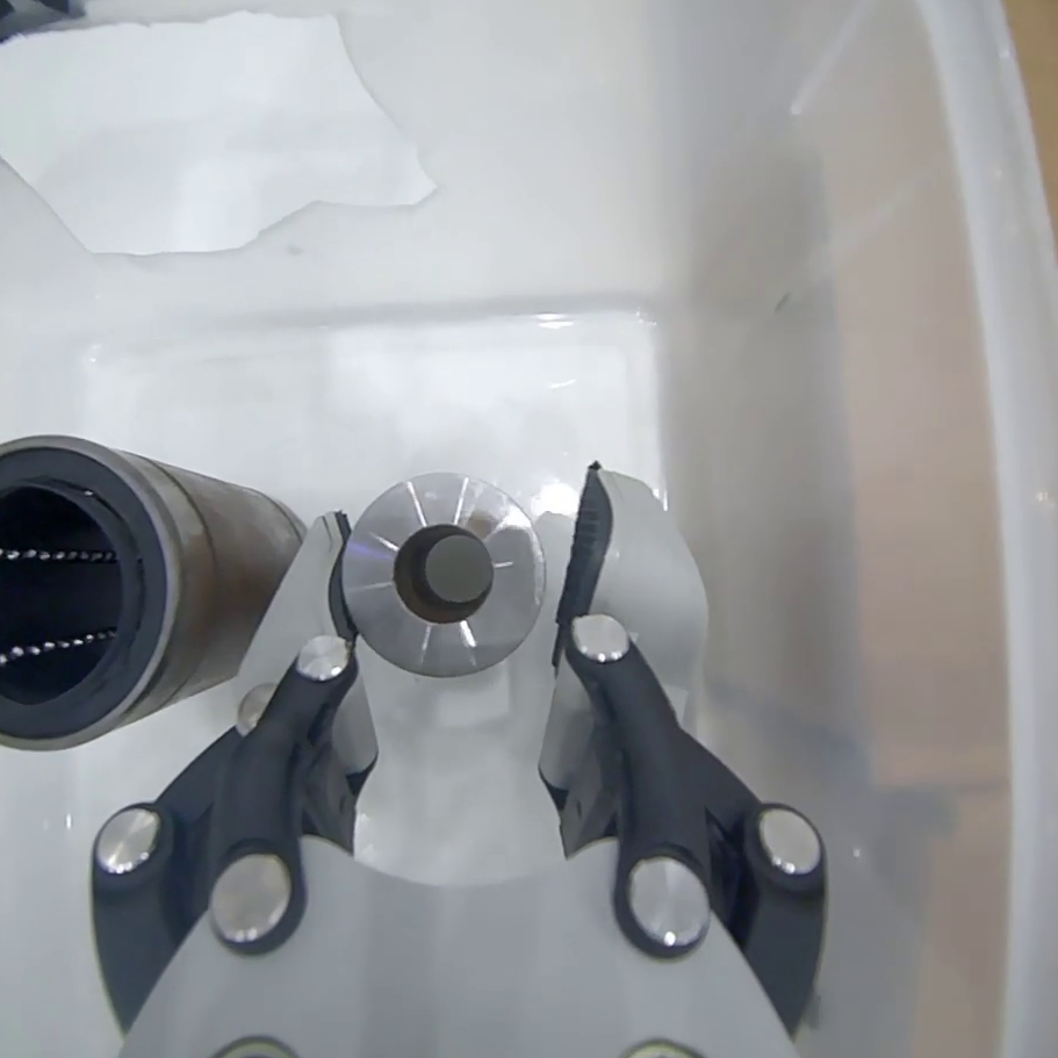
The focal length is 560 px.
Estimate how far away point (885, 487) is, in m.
0.072
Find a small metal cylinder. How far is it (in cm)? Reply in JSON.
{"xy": [79, 588], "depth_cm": 11.7}
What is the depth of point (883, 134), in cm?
6.9
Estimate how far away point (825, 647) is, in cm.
8.7
